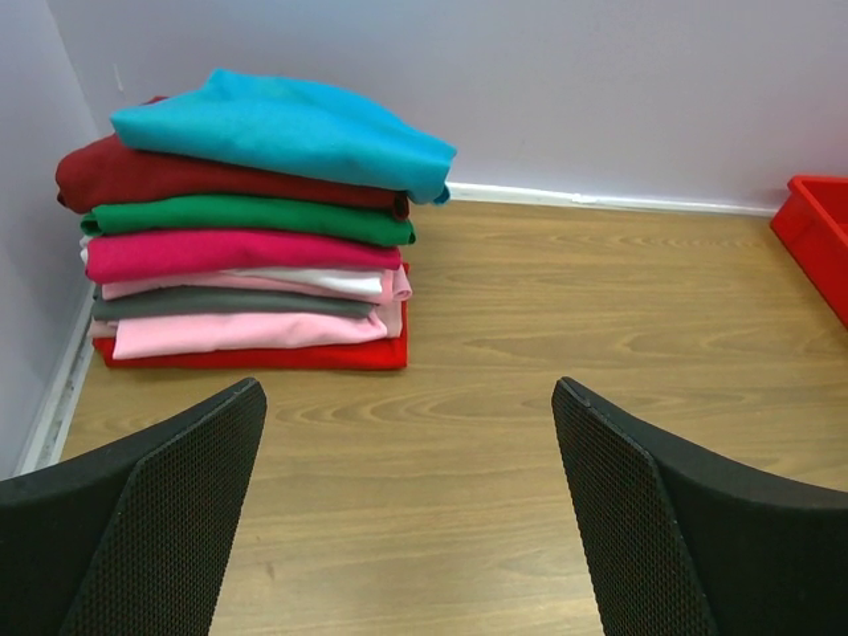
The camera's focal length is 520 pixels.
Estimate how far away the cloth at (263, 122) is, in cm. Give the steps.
Real size ≈ 23.1 cm
Opposite edges: (156, 102), (453, 159)
Size in pixels = √((453 - 156)² + (159 - 102)²) = 302 px
Depth = focal length · real size / size in pixels = 520 · 23.1 / 302 = 39.8 cm
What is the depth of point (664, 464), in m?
0.084
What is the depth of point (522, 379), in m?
0.539
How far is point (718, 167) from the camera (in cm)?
73.8
